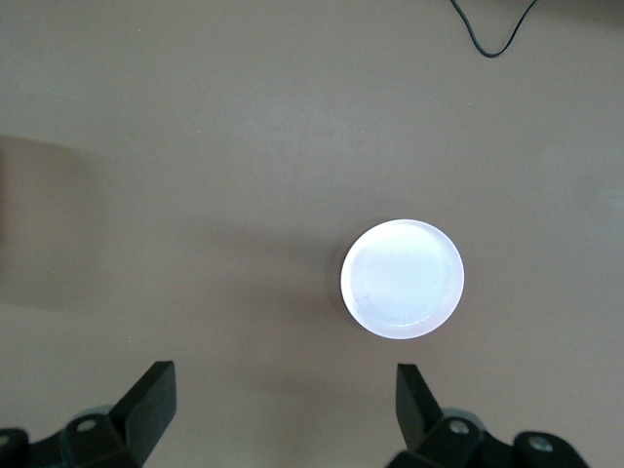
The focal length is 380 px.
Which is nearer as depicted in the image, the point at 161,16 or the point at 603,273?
the point at 161,16

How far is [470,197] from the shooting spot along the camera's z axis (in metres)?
0.568

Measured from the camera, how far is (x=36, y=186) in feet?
1.878

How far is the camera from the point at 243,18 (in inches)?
21.09

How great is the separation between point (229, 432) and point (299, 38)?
24.75 inches

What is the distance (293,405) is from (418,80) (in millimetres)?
541

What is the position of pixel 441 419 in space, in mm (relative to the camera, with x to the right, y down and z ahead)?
(38, 55, 112)

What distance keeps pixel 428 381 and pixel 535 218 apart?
306mm

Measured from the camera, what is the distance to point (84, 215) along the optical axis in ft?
1.895

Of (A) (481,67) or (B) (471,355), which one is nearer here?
(A) (481,67)

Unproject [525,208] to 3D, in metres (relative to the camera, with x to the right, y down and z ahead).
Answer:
(0.319, -0.042, 0.569)

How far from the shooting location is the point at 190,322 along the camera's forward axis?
0.599 meters

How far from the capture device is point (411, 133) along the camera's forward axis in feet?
1.823

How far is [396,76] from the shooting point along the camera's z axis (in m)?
0.545

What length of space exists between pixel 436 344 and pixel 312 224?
27.5 cm

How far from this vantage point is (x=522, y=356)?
601 millimetres

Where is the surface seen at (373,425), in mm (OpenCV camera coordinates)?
(98, 314, 620)

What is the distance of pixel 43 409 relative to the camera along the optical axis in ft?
2.037

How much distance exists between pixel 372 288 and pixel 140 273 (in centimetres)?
36.2

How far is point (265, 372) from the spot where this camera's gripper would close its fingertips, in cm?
47.9

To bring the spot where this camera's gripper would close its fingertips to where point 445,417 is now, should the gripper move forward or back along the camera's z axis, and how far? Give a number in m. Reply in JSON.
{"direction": "back", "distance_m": 0.052}

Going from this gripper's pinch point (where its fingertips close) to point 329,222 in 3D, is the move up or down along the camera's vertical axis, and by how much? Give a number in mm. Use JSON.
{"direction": "up", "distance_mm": 79}

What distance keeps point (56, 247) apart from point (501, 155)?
2.287ft

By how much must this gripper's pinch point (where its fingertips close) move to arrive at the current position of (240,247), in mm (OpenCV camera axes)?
(-103, -42, 418)
